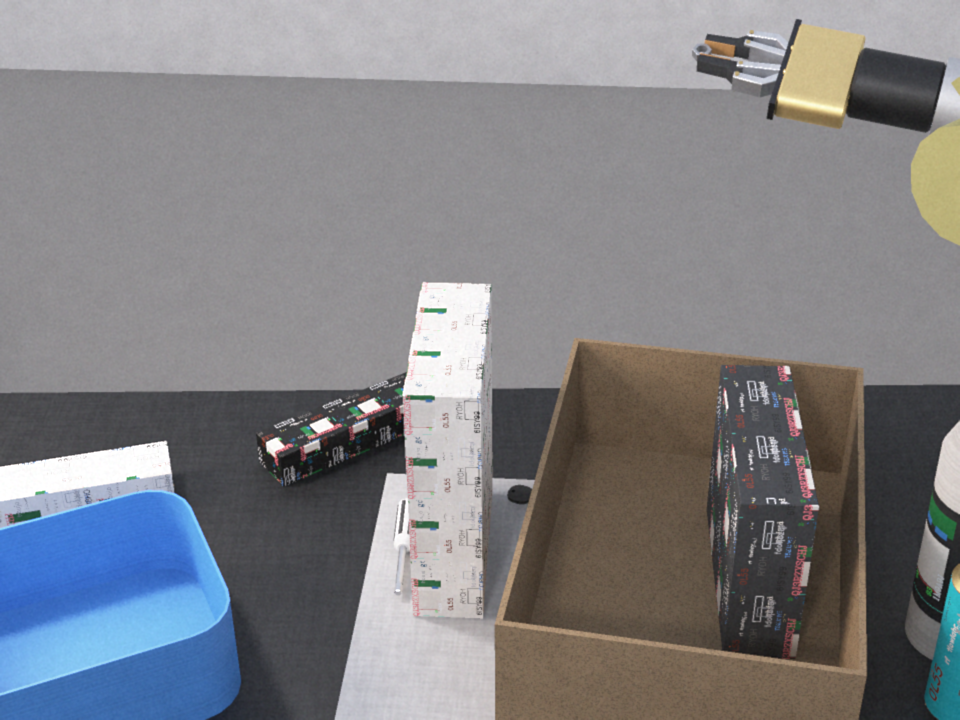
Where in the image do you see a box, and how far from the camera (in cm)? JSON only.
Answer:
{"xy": [760, 511], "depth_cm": 111.6}

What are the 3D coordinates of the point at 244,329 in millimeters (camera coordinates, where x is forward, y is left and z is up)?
(3299, 519, 67)

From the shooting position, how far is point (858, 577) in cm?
111.1

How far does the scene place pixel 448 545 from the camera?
3.944 ft

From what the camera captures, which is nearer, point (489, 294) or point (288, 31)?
point (489, 294)

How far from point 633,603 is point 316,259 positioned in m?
2.393

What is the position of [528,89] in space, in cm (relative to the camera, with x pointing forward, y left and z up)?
(434.8, -14.1, 78.6)

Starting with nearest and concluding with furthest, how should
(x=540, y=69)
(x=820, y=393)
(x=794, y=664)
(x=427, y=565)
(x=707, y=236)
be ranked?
(x=794, y=664) → (x=427, y=565) → (x=820, y=393) → (x=707, y=236) → (x=540, y=69)

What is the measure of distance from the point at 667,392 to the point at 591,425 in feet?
0.276

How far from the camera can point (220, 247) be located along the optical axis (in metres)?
3.600

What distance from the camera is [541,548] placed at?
4.133 feet

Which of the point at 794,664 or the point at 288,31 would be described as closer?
the point at 794,664

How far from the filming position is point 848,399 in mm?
1349

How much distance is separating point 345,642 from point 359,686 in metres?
0.051

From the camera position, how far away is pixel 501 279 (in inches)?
136.48

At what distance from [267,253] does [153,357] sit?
481 mm

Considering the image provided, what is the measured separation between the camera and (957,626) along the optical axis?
109.2cm

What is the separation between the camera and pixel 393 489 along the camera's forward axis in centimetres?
138.7
